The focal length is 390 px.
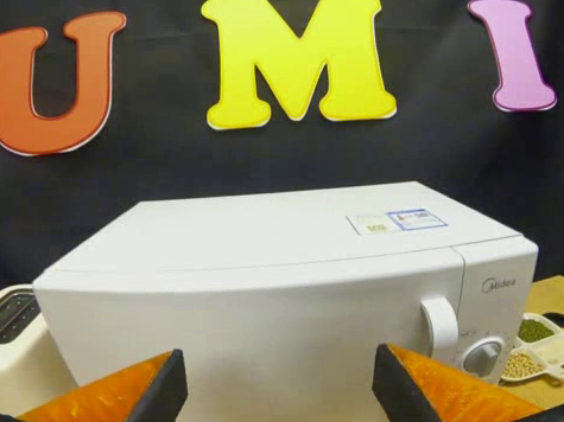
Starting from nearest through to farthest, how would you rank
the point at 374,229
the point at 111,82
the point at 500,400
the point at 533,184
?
the point at 500,400
the point at 374,229
the point at 111,82
the point at 533,184

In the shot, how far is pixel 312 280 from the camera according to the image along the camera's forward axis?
247 mm

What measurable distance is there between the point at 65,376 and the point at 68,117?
1.596ft

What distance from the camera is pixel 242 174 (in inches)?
26.04

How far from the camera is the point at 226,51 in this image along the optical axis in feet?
1.989

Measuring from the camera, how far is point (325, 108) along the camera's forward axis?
65.1 centimetres

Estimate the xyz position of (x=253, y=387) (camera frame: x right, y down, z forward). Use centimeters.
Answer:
(-2.3, 16.1, 27.3)

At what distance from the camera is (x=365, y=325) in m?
0.259

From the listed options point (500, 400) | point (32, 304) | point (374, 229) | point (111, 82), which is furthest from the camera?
point (111, 82)

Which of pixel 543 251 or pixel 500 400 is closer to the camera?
pixel 500 400

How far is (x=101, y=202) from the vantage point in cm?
62.2

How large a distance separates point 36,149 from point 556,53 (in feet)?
3.558

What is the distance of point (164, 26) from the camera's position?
0.579 meters

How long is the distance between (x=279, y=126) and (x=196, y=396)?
1.693 feet

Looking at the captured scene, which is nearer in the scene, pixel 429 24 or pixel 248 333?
pixel 248 333

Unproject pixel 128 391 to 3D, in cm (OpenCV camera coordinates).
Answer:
(-5.3, 7.2, 11.0)

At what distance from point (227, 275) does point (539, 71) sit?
796 millimetres

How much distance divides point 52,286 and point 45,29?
59.8 cm

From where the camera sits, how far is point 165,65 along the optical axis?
59.6 centimetres

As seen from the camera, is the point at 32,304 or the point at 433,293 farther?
the point at 32,304

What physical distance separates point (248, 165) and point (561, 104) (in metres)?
0.681

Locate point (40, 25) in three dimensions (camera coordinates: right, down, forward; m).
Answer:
(-0.457, -0.389, 0.525)

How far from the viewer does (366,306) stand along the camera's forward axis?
25.3 centimetres
